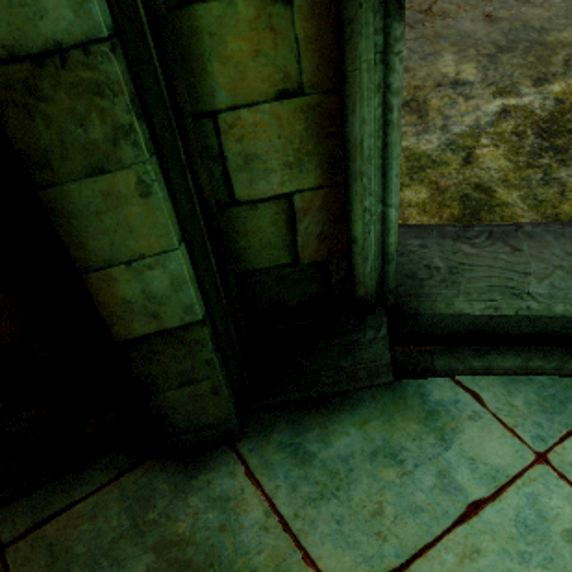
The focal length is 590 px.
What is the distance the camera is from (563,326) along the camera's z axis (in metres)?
3.01

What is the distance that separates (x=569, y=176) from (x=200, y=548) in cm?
338

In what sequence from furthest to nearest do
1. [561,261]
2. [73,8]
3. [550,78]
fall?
[550,78] → [561,261] → [73,8]

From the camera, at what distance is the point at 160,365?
2.38 m

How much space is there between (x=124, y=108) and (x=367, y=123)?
0.96m

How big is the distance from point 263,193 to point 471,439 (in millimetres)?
1514

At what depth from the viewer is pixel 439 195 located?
4.15 meters

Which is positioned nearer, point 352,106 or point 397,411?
point 352,106

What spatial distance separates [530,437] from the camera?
2.76 meters

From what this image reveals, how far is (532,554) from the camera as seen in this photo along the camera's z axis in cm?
241

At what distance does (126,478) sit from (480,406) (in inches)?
69.6

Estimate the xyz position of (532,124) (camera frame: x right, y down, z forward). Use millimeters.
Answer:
(1868, -1216, 4551)

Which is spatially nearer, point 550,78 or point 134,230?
point 134,230

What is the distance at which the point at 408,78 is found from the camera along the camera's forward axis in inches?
203

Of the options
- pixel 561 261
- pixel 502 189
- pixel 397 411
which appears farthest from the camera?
pixel 502 189

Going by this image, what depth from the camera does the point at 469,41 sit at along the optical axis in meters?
5.42

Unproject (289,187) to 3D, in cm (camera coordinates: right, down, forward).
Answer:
(1, -39, 242)

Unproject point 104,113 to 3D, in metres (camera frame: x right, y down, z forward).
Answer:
(-0.49, -0.47, 1.62)

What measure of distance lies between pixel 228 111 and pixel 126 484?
1815 millimetres

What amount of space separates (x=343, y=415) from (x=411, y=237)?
112cm

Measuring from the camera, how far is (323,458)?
2.81 metres

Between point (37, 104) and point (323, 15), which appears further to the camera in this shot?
point (323, 15)

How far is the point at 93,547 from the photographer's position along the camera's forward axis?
8.64 feet
